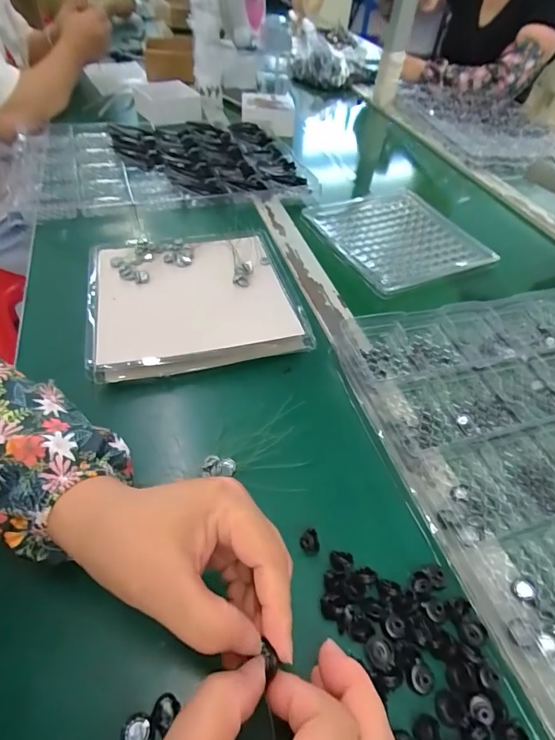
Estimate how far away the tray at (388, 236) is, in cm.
59.8
